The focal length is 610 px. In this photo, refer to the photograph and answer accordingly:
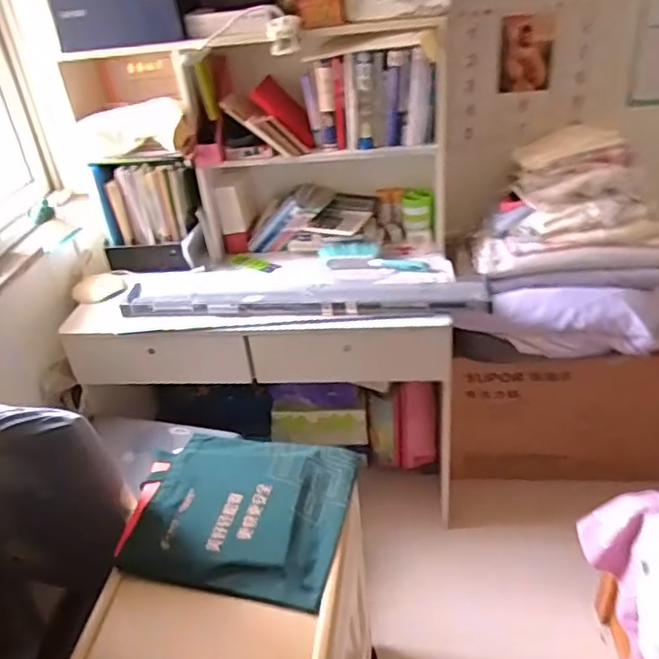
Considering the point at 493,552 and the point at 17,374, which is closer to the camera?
the point at 17,374

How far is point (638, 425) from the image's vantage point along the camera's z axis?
5.694 ft

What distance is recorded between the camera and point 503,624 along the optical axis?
162.3 cm

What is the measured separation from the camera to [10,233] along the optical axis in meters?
1.642

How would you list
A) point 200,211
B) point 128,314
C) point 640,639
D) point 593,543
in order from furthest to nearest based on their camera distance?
point 200,211
point 128,314
point 593,543
point 640,639

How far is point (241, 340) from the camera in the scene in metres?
1.524

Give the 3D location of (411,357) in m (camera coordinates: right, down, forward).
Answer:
(0.204, 0.069, 1.519)

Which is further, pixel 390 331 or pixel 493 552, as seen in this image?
pixel 493 552

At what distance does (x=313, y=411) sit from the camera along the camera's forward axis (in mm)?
1879

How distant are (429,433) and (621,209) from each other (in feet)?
2.686

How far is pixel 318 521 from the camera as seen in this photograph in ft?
3.504

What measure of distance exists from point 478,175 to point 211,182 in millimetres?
799

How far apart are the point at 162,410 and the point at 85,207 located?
26.83 inches

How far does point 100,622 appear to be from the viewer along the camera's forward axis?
0.951 meters

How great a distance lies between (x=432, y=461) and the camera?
75.92 inches

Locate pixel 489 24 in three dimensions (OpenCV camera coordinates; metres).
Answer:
(0.423, -0.808, 1.635)

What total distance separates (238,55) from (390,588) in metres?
1.521

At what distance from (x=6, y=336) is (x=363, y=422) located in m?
1.037

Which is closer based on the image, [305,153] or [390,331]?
[390,331]

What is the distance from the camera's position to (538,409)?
176.4 cm

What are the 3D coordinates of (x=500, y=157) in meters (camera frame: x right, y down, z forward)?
(0.507, -0.512, 1.833)

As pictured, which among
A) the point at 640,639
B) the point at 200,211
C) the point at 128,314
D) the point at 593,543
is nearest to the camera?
the point at 640,639

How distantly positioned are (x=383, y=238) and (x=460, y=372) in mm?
461
